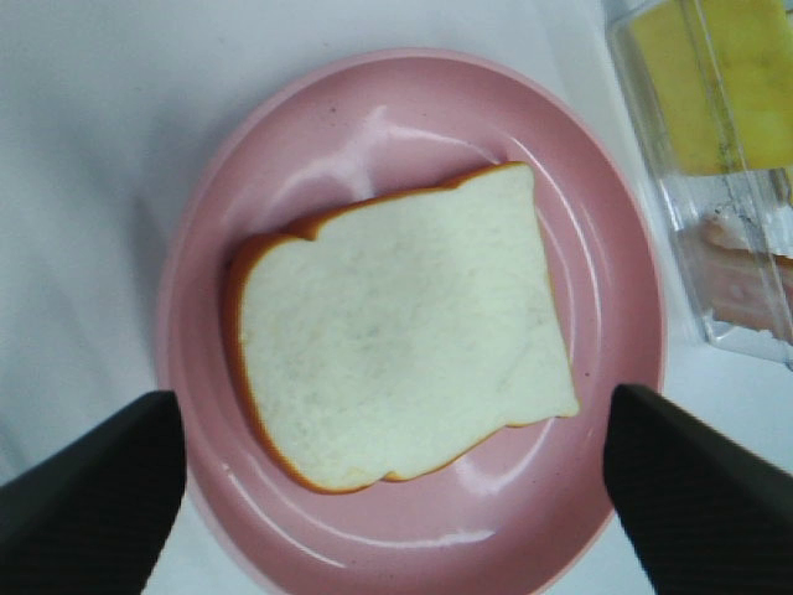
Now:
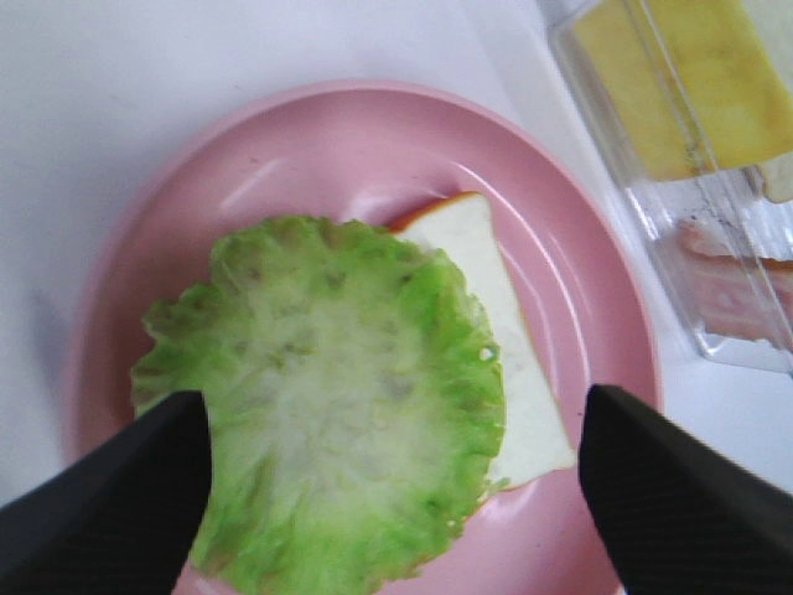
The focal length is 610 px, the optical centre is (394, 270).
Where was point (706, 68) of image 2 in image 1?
[748, 75]
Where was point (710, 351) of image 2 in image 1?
[716, 338]
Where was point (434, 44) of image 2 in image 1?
[501, 23]
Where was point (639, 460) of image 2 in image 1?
on the gripper
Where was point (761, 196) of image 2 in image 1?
[785, 203]
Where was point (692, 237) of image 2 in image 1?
[713, 230]
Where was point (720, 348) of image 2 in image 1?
[725, 336]
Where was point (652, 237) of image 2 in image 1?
[676, 227]
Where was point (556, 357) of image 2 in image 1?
[573, 322]
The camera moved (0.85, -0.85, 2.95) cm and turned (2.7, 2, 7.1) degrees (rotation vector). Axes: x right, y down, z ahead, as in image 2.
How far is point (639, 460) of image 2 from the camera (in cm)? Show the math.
Match in image 1: it moves with the camera, so can't triangulate
Depth ≈ 9.7 cm
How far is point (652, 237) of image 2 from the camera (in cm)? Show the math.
Match in image 1: (676, 227)
Lens distortion: small
Corrected for the turn = (676, 227) rotated by (-2.7, -2, -7.1) degrees = (644, 224)
Parallax in y = 224 - 237 = -13 px
Pixels from centre = 224 - 270 = -46 px
Depth = (focal length · move down - pixels from centre · move ahead) / parallax = (610 · (-0.85) - (-46) · 2.95) / (-13) = (-518.5 - (-135.7)) / (-13) = -382.8 / (-13) = 29.4 cm
